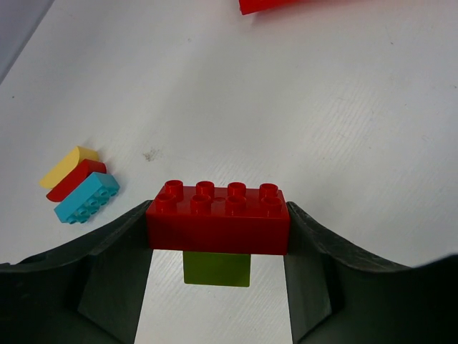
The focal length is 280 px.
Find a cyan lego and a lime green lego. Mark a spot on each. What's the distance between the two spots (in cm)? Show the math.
Cyan lego: at (93, 193), depth ~ 29.0 cm
Lime green lego: at (210, 269), depth ~ 12.9 cm
Gap across the image ~ 13.4 cm
Depth gap = 29.0 - 12.9 = 16.1 cm
Straight-line distance = sqrt(gap across the image**2 + depth gap**2) = sqrt(13.4**2 + 16.1**2) = 20.9 cm
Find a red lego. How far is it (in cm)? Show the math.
Pixel: (202, 218)
Edges: (146, 214), (289, 220)
Apparent span = sqrt((289 - 146)**2 + (220 - 214)**2) = 143 px
Physical span ~ 6.2 cm
Depth = focal length * physical span / apparent span = 280 * 6.2 / 143 = 12.1 cm
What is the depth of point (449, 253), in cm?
23.6
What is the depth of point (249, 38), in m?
0.304
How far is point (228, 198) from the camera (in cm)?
12.6
